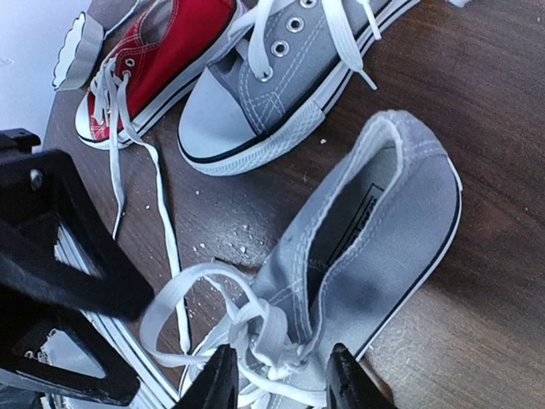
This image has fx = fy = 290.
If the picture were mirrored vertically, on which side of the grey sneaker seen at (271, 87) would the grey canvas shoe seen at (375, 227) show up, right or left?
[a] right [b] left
[a]
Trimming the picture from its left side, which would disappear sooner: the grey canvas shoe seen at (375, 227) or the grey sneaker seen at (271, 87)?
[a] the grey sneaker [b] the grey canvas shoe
[a]
